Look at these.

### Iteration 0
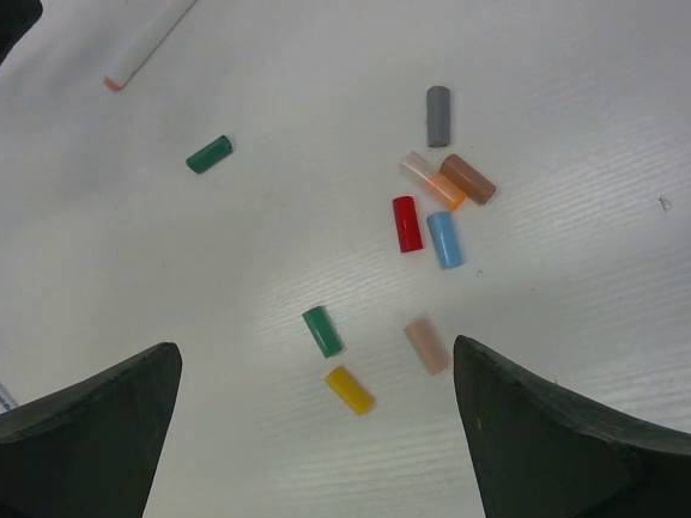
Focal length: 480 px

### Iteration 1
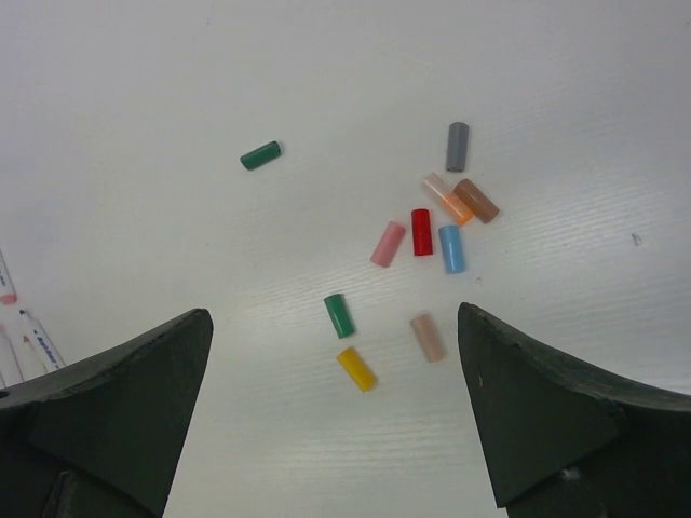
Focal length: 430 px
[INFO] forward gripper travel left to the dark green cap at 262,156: 0.192 meters
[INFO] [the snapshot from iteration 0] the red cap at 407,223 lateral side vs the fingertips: right
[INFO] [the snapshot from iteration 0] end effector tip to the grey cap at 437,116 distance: 0.166 meters
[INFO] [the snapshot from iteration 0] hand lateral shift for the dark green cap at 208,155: 0.074 meters to the left
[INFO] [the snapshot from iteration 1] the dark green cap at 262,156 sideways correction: 0.060 meters to the left
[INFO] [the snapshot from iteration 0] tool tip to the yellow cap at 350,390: 0.140 meters
